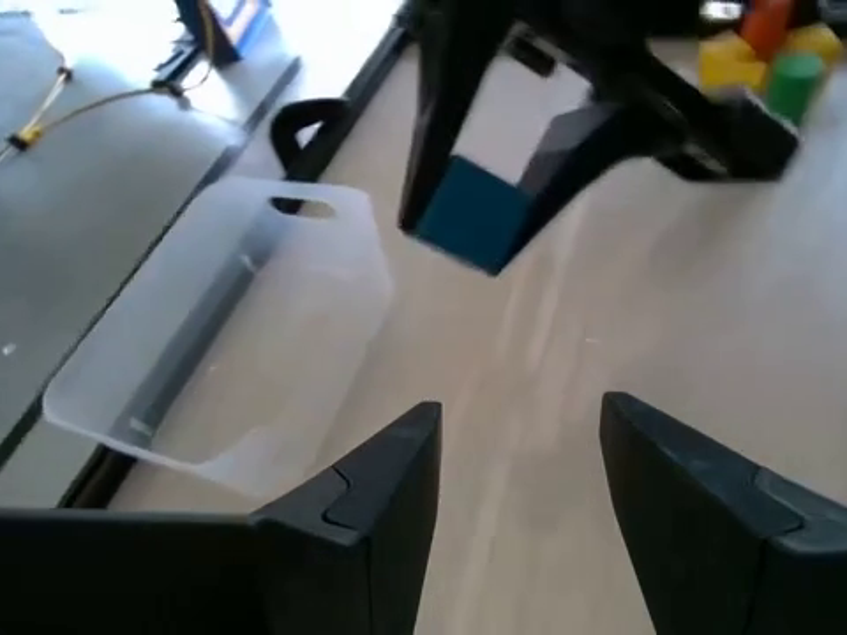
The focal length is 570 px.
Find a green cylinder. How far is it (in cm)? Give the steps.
Pixel: (800, 67)
Opposite edges: (771, 73), (812, 93)
Size in the image = √((812 - 771)² + (93 - 73)²) = 46 px
True size ≈ 3.0 cm
Depth = focal length · true size / size in the image = 570 · 3.0 / 46 = 37.2 cm
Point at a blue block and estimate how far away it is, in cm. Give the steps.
Pixel: (473, 219)
Opposite edges: (435, 195), (516, 237)
Size in the image = √((516 - 435)² + (237 - 195)²) = 91 px
True size ≈ 3.1 cm
Depth = focal length · true size / size in the image = 570 · 3.1 / 91 = 19.4 cm
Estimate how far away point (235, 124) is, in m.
2.223
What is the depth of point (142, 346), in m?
0.374
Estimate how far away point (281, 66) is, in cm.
243.4
